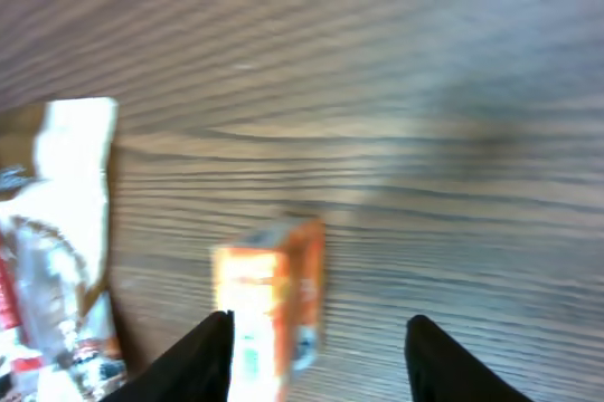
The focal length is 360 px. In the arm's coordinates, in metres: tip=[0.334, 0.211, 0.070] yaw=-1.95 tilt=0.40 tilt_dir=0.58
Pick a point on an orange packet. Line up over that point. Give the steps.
Orange packet: at (264, 262)
Spot straight below the gripper: (379, 242)
Gap right in the image ≈ -0.034 m
Gap up in the image ≈ 0.004 m
Image right, in the arm's axes = (cos(yaw), sin(yaw)) = (cos(-1.95), sin(-1.95)) = (-0.370, -0.929)
Image up, in the arm's axes = (-sin(yaw), cos(yaw)) = (0.929, -0.370)
Move = gap right * image right + gap up * image up = -0.034 * (-0.370, -0.929) + 0.004 * (0.929, -0.370) = (0.016, 0.030) m
Goal = tip + move = (0.334, 0.211) + (0.016, 0.030) = (0.350, 0.241) m
Distance to move = sqrt(0.016^2 + 0.030^2) = 0.034 m
Lined up to begin with (within 0.02 m)? 0.034 >= 0.02, so no
